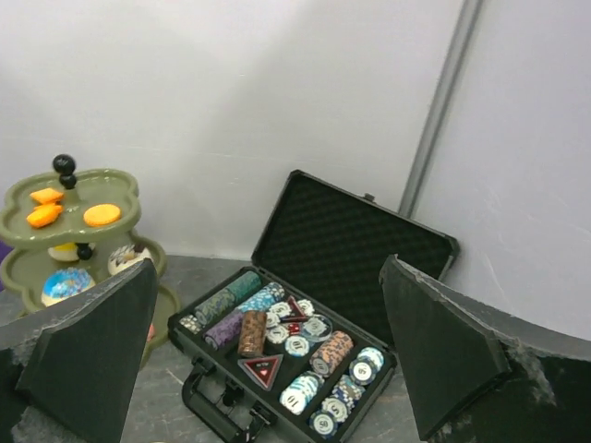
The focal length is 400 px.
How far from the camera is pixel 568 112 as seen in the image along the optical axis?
1.427ft

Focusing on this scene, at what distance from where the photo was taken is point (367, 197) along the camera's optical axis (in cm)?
74.1

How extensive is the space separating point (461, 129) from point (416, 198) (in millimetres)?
188

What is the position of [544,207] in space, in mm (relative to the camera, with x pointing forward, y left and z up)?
(458, -276, 16)

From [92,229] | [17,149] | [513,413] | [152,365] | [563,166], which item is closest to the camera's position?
[513,413]

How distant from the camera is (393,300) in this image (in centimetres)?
13.9

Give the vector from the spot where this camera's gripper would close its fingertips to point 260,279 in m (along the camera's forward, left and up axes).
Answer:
(0.606, 0.057, -0.092)

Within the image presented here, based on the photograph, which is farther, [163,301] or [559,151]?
[163,301]

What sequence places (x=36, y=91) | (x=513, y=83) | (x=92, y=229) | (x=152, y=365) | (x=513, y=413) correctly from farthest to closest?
1. (x=36, y=91)
2. (x=152, y=365)
3. (x=513, y=83)
4. (x=92, y=229)
5. (x=513, y=413)

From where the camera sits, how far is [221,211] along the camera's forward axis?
0.844m

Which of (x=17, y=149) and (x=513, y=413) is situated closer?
(x=513, y=413)

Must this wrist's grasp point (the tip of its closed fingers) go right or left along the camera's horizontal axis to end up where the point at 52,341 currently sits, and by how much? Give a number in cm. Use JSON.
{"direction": "left", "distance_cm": 3.8}

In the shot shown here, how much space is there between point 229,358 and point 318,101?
0.467 meters

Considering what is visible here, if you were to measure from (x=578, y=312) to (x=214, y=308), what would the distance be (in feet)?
1.637

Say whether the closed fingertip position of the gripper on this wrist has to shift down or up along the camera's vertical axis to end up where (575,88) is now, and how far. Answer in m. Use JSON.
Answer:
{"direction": "up", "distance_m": 0.155}

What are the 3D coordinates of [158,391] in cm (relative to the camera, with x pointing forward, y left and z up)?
(60.0, 21.2, -26.2)

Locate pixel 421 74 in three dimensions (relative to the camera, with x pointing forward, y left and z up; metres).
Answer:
(0.706, -0.218, 0.256)

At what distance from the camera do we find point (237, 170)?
0.793 meters

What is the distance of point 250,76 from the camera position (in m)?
0.698

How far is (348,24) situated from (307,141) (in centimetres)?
21.2

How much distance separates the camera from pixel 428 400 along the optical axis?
109mm

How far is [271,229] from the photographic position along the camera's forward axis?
0.779 m

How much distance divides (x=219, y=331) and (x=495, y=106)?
1.722 feet

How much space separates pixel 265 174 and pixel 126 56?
1.070 ft

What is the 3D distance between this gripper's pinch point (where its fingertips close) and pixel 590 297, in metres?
0.376

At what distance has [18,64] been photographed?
0.672 m

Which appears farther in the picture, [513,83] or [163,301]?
[163,301]
